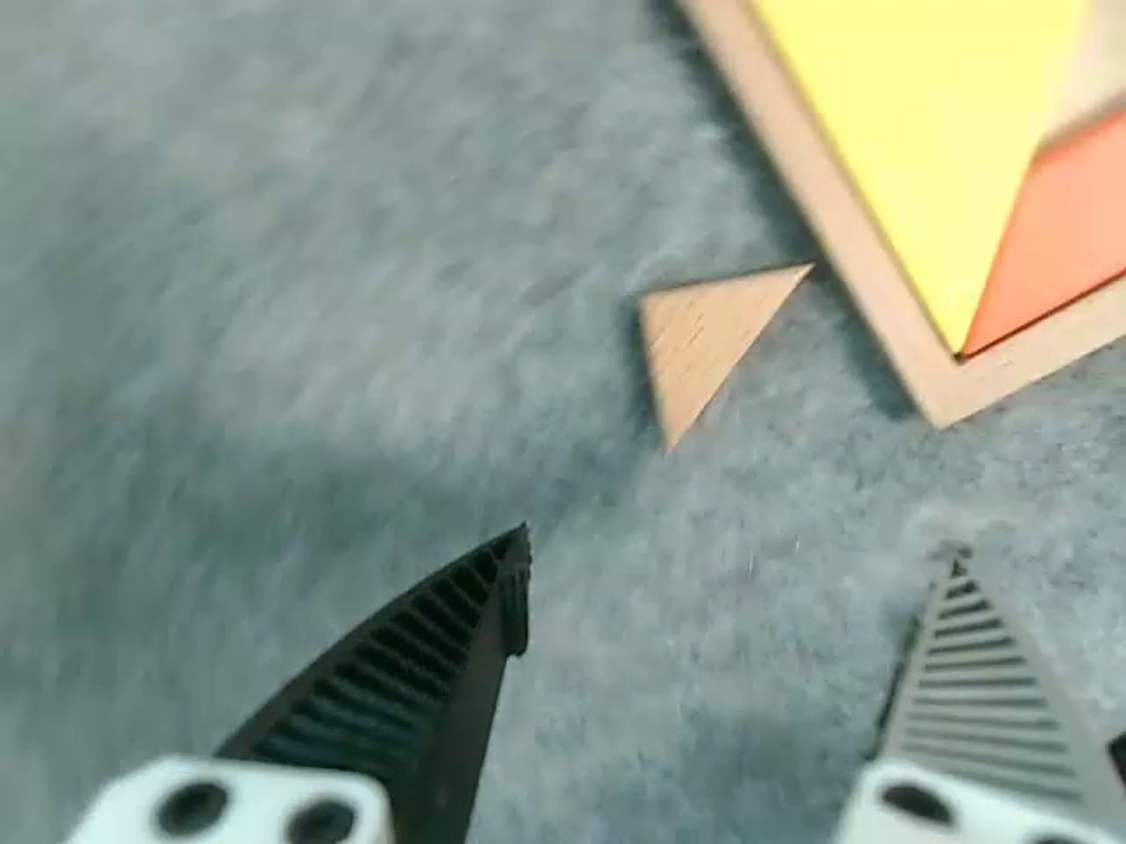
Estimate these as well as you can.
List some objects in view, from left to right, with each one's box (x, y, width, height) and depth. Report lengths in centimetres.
- wooden triangle piece: [640, 264, 173, 186]; 16.4 cm
- wooden puzzle tray: [681, 0, 445, 427]; 15.7 cm
- yellow triangle piece: [746, 0, 340, 350]; 14.4 cm
- orange puzzle piece: [961, 111, 165, 244]; 14.8 cm

